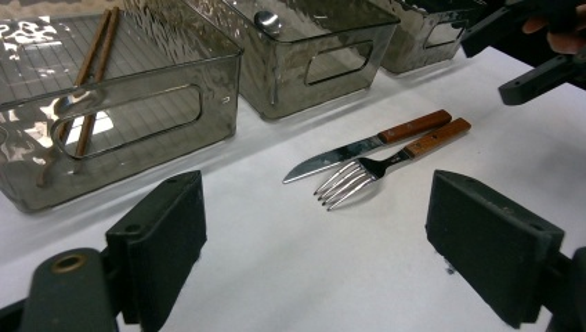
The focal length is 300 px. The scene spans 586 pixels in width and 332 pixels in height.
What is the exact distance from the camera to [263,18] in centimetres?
37.5

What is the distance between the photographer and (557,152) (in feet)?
1.062

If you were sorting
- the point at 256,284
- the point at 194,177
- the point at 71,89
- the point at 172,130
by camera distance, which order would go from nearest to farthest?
the point at 194,177, the point at 71,89, the point at 256,284, the point at 172,130

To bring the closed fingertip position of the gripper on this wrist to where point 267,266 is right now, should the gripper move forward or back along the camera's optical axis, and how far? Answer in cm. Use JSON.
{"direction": "forward", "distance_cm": 7.1}

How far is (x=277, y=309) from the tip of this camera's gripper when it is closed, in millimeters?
93

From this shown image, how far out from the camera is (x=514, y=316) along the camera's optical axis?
0.225ft

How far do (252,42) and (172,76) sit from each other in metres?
0.086

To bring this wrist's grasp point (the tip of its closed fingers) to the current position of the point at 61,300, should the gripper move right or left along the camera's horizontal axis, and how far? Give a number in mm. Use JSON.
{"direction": "left", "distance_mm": 49}

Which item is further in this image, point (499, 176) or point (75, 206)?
point (499, 176)

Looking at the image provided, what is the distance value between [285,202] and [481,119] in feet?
0.875

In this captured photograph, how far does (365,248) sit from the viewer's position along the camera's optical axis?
8.04 inches

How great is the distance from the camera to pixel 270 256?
7.44 inches

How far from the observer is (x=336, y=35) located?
246 mm

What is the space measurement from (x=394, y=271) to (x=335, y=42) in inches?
7.24

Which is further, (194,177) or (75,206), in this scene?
(75,206)

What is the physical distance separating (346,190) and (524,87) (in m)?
0.148

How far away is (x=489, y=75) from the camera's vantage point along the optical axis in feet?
1.403

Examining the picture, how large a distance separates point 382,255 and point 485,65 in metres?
0.395

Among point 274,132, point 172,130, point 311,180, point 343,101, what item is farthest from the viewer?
point 343,101

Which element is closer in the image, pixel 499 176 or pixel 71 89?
pixel 71 89

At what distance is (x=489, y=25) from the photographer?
0.255m

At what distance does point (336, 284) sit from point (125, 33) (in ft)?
1.106

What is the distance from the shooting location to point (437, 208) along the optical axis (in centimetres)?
9.1

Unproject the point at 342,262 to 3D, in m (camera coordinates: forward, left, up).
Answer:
(0.194, -0.032, -0.062)

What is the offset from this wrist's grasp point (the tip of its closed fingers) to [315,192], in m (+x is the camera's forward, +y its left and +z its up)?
(0.115, -0.008, -0.013)

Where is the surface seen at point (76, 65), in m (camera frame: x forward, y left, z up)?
(0.278, 0.202, 0.094)

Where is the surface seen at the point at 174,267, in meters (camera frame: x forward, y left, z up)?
(0.076, 0.030, -0.026)
